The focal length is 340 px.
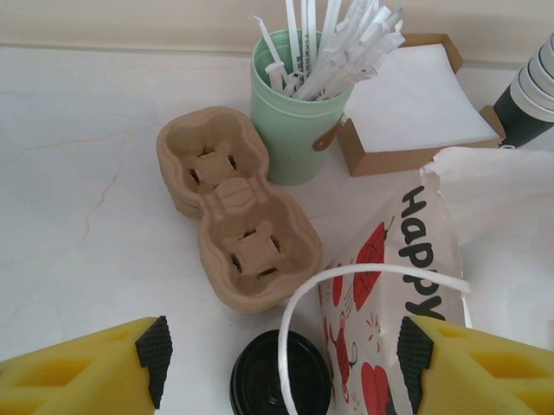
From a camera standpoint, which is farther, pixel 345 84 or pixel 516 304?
pixel 345 84

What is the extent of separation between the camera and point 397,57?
1.698ft

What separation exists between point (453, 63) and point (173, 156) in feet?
1.477

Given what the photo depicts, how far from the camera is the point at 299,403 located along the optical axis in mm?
301

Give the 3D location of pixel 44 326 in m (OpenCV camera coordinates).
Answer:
(-0.243, 0.125, 0.351)

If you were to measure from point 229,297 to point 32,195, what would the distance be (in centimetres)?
29.8

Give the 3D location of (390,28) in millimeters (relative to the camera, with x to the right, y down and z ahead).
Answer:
(96, -151, 286)

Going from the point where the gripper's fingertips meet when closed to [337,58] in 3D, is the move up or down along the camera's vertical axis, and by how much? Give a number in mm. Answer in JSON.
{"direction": "up", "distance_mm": 155}

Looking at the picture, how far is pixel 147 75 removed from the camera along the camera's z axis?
1.683 feet

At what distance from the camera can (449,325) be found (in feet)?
0.269

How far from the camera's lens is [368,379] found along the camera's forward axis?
20.0 cm

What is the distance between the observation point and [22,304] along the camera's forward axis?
14.08 inches

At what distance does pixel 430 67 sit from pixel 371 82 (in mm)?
111

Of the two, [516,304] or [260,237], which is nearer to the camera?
[516,304]

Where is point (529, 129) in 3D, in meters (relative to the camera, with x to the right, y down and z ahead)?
(0.333, -0.103, 0.445)

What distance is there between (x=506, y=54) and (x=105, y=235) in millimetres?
725

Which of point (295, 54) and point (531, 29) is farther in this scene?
point (531, 29)

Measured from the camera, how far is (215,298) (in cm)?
38.0

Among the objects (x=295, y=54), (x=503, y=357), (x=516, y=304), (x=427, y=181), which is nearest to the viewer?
(x=503, y=357)

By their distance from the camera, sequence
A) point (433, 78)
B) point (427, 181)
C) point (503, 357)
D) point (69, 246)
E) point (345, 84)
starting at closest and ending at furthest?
1. point (503, 357)
2. point (427, 181)
3. point (345, 84)
4. point (69, 246)
5. point (433, 78)

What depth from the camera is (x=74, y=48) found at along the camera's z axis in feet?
1.726

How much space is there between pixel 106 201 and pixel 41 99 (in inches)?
7.78

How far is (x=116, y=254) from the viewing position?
390 millimetres

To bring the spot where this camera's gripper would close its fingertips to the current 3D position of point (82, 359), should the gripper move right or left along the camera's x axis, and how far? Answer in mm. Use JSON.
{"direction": "left", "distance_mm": 43}

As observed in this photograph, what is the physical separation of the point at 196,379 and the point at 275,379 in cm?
8.9

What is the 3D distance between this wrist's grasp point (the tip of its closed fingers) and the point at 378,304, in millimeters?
106

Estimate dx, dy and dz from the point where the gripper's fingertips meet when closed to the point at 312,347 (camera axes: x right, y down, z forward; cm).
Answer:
(3.2, 9.8, 22.7)
